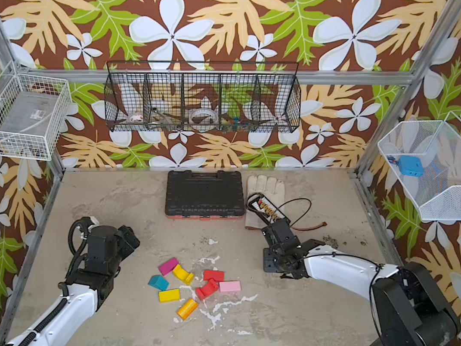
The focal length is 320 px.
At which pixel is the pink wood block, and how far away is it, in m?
(224, 286), 0.921 m
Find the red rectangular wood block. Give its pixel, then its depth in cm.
(208, 274), 95.4 cm
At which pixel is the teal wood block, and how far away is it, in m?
(157, 281), 0.913 m
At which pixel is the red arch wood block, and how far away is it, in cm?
(201, 293), 89.4 cm
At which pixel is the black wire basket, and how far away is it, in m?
(161, 96), 1.011 m
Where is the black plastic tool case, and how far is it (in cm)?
(220, 194), 110.3 cm
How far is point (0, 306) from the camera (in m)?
0.899
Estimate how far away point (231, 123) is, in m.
0.979
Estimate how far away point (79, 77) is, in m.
0.920
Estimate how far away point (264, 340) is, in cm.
84.3
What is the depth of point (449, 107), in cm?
83.6
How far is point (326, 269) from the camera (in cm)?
60.8
